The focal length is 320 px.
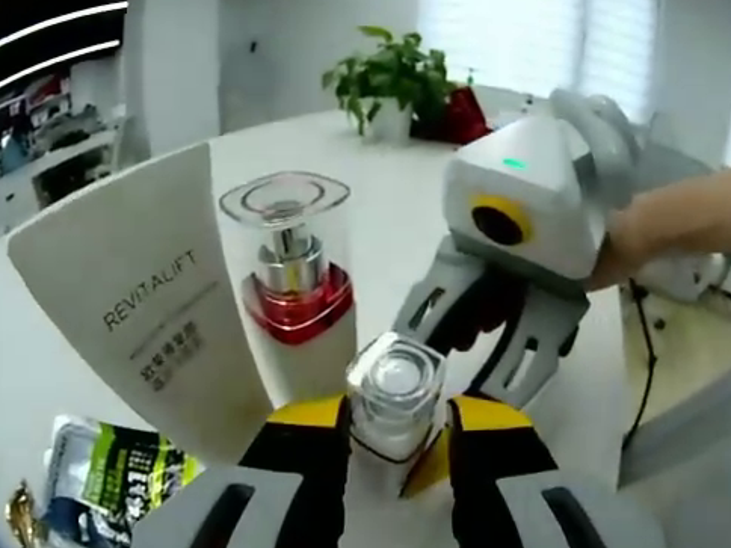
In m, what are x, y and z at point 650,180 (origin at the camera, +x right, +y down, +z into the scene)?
(1.373, -0.438, 1.051)

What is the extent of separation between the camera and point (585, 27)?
124.8 cm

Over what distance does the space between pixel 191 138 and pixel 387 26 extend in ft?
6.269

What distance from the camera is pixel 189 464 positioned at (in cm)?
16.8

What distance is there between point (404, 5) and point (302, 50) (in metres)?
1.049

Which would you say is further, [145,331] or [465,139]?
[465,139]

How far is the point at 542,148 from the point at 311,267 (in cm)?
9.5

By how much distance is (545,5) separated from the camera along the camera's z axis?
1305 mm

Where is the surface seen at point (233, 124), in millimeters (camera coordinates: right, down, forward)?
(-1593, -1704, 3248)

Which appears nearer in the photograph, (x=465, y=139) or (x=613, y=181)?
(x=613, y=181)

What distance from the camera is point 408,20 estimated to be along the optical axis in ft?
6.053

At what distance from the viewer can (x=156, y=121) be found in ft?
6.619

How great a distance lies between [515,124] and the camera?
0.112 m

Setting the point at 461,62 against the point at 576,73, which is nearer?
the point at 576,73

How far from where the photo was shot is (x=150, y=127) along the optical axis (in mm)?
1997

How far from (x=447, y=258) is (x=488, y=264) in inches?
0.93

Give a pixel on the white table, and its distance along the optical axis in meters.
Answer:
(378, 181), 0.589 meters

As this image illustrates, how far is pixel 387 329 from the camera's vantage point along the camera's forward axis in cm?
28.3
